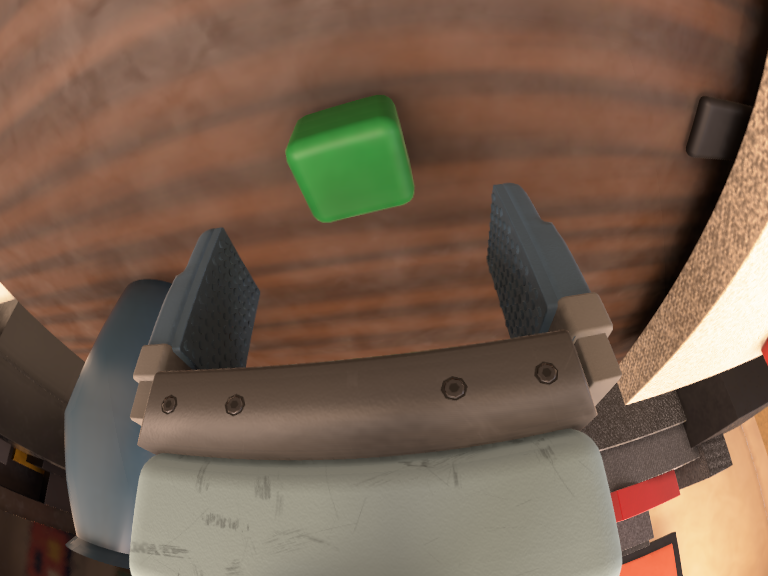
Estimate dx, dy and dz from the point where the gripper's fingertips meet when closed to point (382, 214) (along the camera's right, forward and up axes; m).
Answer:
(0.007, 0.103, 0.032)

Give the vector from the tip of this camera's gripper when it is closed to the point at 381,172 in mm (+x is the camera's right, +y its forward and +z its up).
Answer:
(7, 29, 36)

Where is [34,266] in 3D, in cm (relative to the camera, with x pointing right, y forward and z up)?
(-35.6, 24.0, 2.2)

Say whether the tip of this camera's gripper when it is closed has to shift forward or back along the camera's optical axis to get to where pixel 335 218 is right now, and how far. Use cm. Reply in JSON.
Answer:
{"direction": "forward", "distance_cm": 4.9}

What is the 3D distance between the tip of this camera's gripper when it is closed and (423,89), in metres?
0.10

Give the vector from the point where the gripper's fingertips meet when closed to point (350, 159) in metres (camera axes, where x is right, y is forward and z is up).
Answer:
(-0.007, 0.023, 0.041)

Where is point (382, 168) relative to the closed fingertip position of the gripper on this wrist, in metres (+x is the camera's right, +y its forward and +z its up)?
(0.008, 0.027, 0.038)

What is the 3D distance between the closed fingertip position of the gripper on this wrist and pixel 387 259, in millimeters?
136

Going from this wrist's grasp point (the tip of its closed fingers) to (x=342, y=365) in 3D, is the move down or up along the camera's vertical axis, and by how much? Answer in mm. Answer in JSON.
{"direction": "down", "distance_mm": 32}

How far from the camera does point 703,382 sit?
1093mm

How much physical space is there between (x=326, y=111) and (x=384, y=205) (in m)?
0.06

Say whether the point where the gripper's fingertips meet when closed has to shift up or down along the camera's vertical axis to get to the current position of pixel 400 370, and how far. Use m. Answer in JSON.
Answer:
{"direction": "down", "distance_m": 0.032}

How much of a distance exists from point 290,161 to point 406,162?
5.4 centimetres

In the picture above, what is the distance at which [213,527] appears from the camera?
0.05 meters

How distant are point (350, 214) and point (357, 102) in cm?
5.8

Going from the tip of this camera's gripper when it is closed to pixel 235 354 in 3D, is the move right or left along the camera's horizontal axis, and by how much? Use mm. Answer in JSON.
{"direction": "left", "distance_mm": 44}

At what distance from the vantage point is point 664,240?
10.09 inches

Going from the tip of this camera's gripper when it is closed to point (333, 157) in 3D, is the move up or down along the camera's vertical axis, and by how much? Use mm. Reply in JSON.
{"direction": "up", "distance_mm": 42}

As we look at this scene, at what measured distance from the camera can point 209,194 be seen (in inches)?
8.29

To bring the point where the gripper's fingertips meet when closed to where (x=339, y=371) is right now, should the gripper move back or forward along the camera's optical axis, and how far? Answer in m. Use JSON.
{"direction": "back", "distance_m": 0.062}
